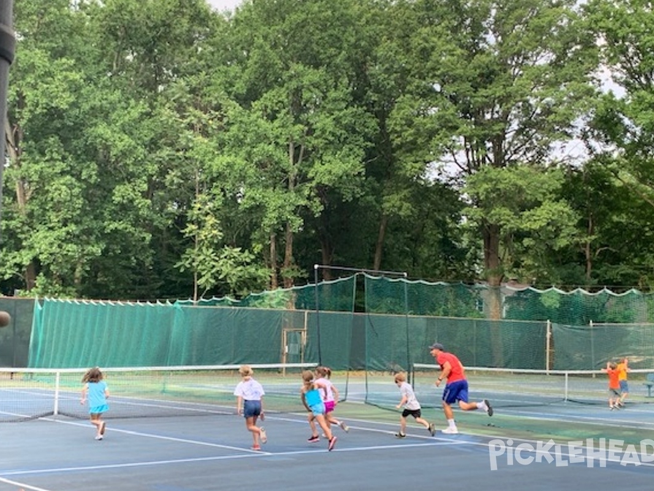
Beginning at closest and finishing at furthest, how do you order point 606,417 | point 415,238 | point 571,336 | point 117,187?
1. point 606,417
2. point 571,336
3. point 117,187
4. point 415,238

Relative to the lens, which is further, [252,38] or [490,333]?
[252,38]

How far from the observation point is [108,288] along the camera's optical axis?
156 feet

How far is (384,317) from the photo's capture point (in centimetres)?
2976

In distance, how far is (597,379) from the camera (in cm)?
3358

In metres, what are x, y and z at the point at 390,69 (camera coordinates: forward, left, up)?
(49.64, -3.42, 9.42)

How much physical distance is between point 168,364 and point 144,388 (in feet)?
9.52

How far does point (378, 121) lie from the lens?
51308 mm

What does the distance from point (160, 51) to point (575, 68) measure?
23.5 m

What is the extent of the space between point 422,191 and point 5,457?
39.5 metres

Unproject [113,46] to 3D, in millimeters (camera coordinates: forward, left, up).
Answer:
(52552, 12056, 11244)

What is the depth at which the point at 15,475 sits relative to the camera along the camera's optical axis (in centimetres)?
1103

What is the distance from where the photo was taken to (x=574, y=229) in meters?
45.4

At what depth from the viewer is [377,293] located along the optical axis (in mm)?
31947

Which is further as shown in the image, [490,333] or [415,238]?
[415,238]

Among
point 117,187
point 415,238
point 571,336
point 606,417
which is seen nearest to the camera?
point 606,417

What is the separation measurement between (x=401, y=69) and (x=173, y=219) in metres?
14.9

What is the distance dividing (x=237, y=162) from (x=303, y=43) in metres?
7.89

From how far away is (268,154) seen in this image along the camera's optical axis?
4673cm

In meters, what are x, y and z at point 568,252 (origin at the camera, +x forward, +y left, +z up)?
(52.25, -13.67, -0.40)

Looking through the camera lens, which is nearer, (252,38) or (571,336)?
(571,336)

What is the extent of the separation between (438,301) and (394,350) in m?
4.27

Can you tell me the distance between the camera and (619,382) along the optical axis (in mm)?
23288
